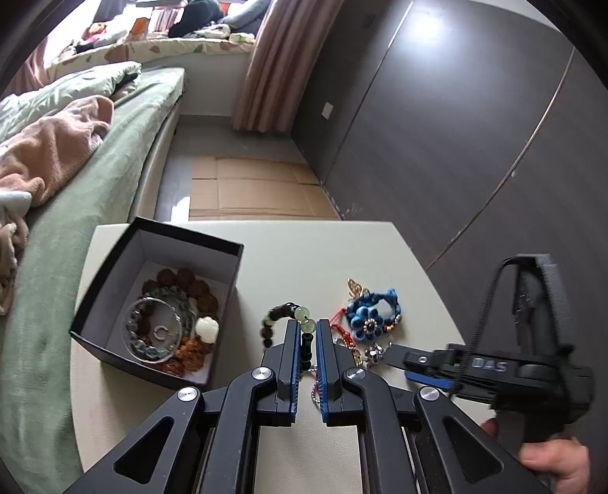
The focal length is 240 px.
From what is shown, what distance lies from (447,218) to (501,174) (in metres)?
0.218

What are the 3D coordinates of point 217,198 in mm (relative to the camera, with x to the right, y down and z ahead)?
(-367, -212, 969)

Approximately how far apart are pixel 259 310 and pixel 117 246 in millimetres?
138

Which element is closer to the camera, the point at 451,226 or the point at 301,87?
the point at 451,226

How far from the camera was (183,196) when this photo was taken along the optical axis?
917 millimetres

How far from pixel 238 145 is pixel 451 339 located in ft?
4.731

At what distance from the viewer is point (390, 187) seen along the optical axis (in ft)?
2.736

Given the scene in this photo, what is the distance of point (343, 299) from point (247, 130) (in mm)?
1603

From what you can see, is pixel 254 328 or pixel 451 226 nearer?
pixel 254 328

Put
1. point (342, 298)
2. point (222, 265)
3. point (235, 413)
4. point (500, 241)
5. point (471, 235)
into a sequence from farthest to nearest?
point (471, 235), point (500, 241), point (342, 298), point (222, 265), point (235, 413)

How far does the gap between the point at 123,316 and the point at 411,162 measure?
85.0cm

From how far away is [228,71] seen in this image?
117.8 cm

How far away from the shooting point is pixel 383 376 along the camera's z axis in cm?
20.0

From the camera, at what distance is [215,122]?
4.659 feet

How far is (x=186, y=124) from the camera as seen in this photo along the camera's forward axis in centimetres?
134.2

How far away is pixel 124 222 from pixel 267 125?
1.353m

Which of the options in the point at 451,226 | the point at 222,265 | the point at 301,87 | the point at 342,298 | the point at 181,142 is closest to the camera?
the point at 222,265

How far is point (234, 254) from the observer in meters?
0.188

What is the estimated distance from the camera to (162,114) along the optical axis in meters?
0.630

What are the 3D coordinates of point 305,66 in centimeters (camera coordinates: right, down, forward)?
(0.5, -114.1, 120.4)

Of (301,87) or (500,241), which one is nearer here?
(500,241)

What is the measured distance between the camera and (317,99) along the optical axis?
1.289 m

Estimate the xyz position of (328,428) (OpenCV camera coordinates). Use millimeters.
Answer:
(20, 147, 154)
